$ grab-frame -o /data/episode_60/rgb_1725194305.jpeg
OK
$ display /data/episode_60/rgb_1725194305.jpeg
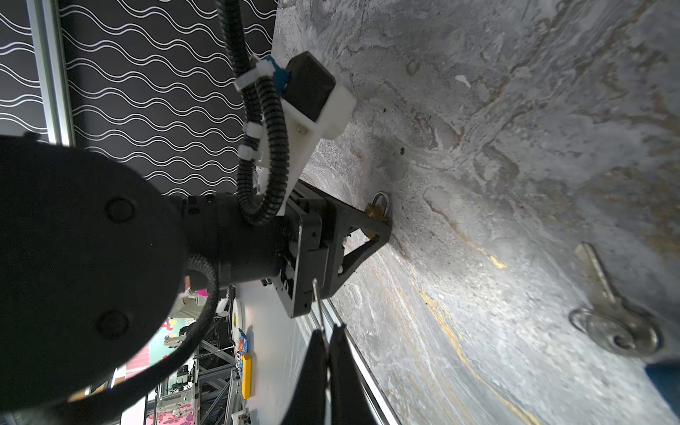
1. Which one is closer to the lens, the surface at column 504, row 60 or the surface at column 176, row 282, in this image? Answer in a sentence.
The surface at column 176, row 282 is in front.
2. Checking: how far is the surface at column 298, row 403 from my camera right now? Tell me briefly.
6.1 centimeters, roughly.
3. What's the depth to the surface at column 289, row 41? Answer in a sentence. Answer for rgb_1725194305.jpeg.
It's about 44.8 centimeters away.
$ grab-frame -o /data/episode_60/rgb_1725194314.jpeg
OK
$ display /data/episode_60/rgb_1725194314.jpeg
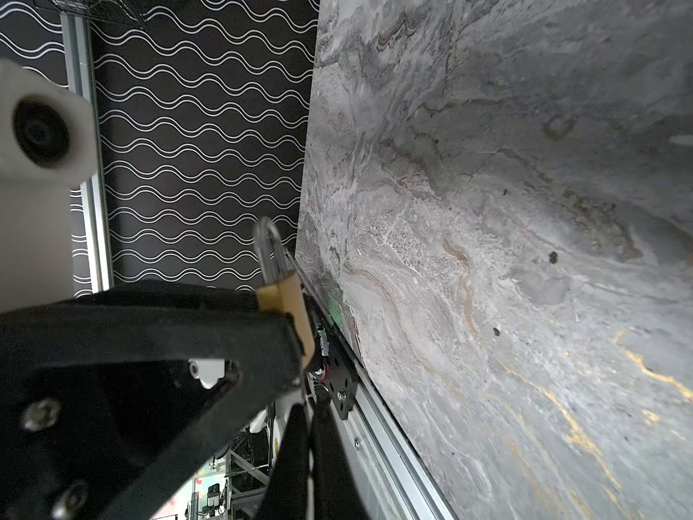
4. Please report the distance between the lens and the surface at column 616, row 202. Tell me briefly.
Estimated at 14.4 centimeters.
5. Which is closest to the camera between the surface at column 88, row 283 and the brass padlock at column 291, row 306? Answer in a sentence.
The brass padlock at column 291, row 306 is nearer.
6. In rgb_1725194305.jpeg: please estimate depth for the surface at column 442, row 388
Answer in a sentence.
That's 16.5 centimeters.
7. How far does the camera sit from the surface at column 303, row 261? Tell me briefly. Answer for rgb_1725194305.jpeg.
14.0 centimeters or so.
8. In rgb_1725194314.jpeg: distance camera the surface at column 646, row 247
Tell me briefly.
Maybe 13.6 centimeters.
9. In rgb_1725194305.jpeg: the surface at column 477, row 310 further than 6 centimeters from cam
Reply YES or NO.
YES
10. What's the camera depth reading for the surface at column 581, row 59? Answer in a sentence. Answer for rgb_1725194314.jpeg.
I'd say 15.4 centimeters.
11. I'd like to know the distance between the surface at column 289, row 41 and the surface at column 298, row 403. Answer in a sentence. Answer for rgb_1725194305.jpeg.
I'd say 51.9 centimeters.
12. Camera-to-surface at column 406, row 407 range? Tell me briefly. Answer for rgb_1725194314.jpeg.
About 27.9 centimeters from the camera.
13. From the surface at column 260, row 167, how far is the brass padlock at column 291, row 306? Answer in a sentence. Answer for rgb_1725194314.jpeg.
The distance is about 58.3 centimeters.
